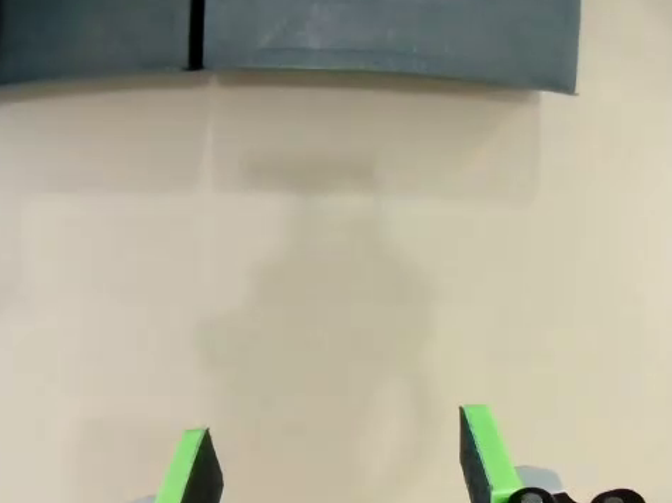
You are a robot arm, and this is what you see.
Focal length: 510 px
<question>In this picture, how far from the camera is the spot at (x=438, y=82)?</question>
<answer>32.8 centimetres, roughly.</answer>
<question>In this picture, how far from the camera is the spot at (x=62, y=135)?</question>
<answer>32.2 centimetres, roughly.</answer>
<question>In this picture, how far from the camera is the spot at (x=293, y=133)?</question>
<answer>32.8 centimetres, roughly.</answer>
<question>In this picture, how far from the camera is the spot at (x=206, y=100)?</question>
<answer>32.4 centimetres, roughly.</answer>
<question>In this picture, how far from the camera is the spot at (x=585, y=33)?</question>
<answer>32.9 centimetres, roughly.</answer>
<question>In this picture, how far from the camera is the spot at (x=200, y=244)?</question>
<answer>33.1 centimetres, roughly.</answer>
